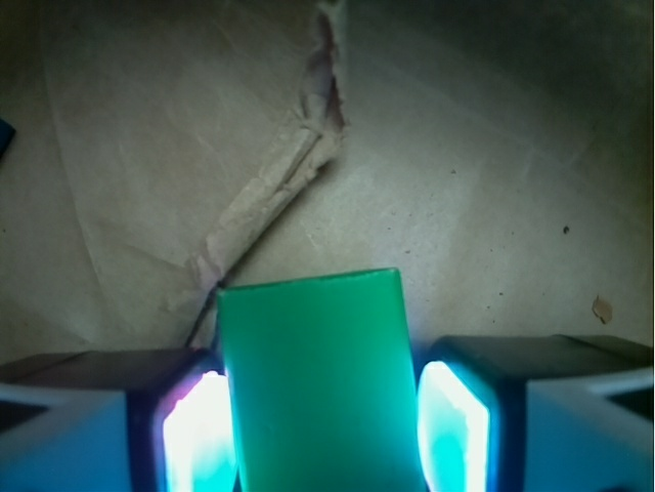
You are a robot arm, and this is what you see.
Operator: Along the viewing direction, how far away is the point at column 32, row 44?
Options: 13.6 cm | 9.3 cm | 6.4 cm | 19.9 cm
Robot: 6.4 cm
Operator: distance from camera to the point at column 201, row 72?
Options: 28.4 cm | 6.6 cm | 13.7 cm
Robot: 6.6 cm
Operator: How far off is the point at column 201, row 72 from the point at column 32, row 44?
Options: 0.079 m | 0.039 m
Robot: 0.039 m
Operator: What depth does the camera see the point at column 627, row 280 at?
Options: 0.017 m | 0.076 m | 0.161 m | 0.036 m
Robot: 0.076 m
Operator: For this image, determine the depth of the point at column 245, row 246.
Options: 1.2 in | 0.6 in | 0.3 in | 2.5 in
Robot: 2.5 in
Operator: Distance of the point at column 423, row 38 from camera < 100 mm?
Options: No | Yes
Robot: Yes
